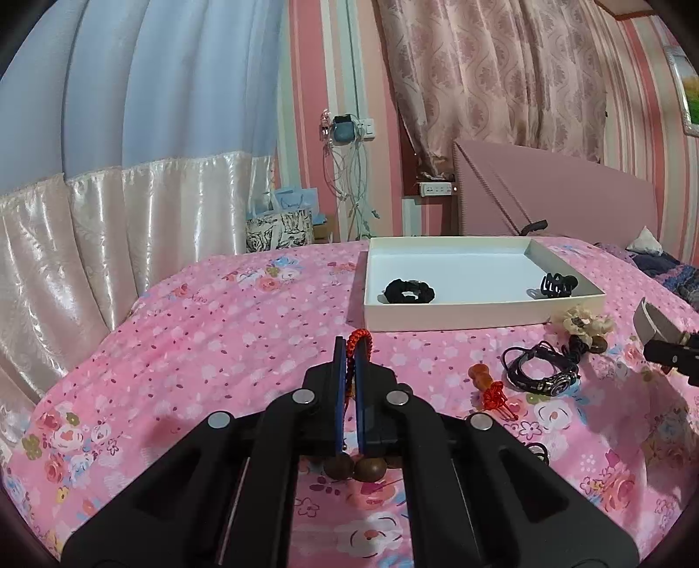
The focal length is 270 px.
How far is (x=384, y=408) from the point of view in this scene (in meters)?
0.075

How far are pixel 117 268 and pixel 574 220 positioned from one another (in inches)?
68.13

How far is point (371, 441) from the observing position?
0.064 meters

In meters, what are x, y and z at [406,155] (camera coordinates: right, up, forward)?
(0.248, 0.532, 1.065)

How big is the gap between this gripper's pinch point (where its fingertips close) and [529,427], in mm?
153

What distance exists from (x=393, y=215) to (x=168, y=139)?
958 millimetres

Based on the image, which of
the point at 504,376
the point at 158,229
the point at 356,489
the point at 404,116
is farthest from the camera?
the point at 404,116

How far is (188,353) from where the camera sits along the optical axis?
0.789 feet

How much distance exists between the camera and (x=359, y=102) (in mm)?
970

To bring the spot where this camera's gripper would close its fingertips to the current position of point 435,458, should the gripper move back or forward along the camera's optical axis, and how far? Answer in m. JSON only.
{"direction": "back", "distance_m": 0.079}

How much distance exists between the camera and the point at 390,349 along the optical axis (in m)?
0.255

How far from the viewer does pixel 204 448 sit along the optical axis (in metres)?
0.052

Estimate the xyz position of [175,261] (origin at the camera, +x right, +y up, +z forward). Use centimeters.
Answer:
(-37.7, 3.8, 50.2)

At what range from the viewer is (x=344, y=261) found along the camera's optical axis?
47.3cm

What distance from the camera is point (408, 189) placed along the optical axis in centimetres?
112.8

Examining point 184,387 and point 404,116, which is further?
point 404,116

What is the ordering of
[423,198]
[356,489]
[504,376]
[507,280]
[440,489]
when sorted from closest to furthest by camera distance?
1. [440,489]
2. [356,489]
3. [504,376]
4. [507,280]
5. [423,198]

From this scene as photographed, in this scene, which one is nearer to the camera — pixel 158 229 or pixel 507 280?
pixel 507 280

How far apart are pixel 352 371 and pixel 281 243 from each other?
2.376 feet

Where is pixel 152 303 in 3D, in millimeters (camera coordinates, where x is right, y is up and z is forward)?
(-316, -39, 349)

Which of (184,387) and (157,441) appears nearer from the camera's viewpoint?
(157,441)

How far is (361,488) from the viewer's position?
0.127 metres

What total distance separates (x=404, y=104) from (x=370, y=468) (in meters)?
1.170

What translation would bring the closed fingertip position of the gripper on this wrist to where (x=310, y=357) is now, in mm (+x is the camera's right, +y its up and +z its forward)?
(-37, -40, 119)

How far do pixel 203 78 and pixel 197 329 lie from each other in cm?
57.5

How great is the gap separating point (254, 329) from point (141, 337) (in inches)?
6.24

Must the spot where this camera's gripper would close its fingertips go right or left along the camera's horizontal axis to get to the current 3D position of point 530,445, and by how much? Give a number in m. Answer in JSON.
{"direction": "right", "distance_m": 0.127}
